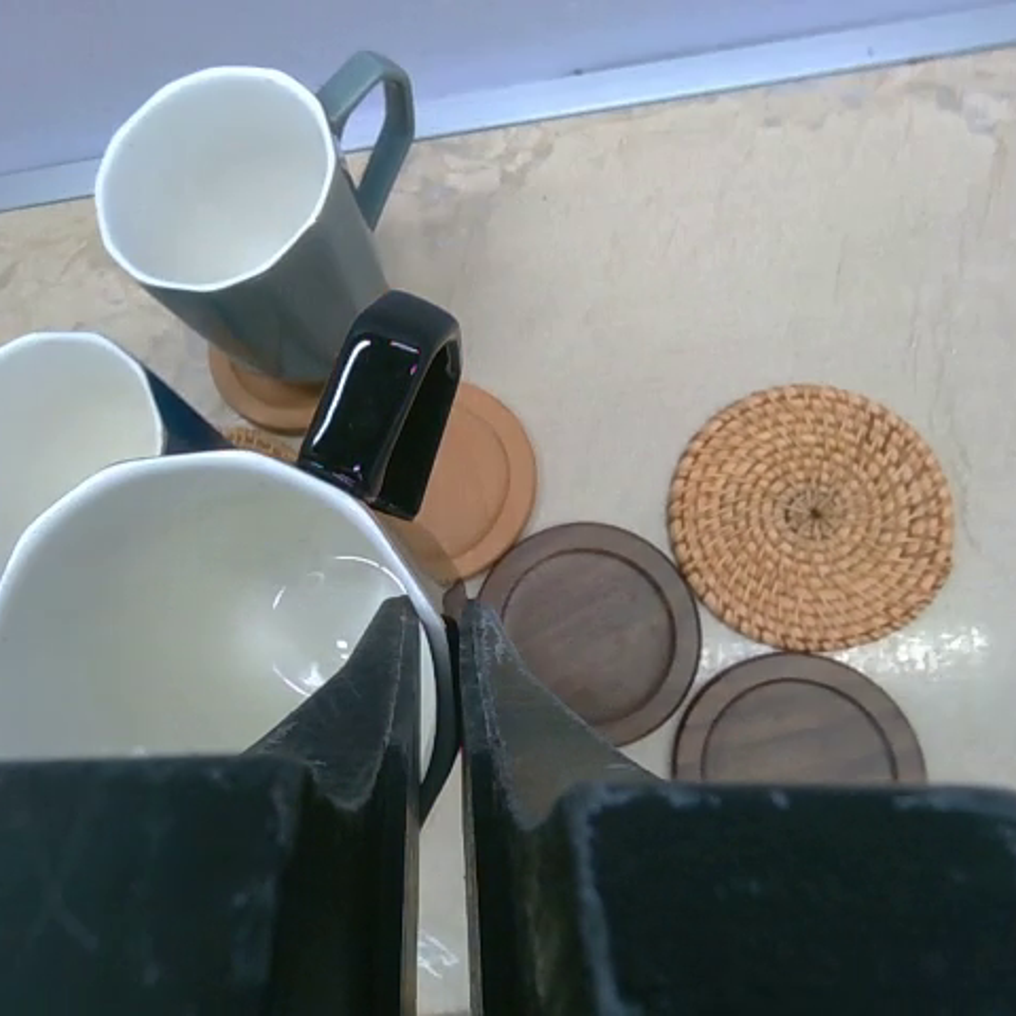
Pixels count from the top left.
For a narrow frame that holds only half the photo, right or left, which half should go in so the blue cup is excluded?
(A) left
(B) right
B
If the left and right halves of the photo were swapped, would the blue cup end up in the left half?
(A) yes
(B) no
B
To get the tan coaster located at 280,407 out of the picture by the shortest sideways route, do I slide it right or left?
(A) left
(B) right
A
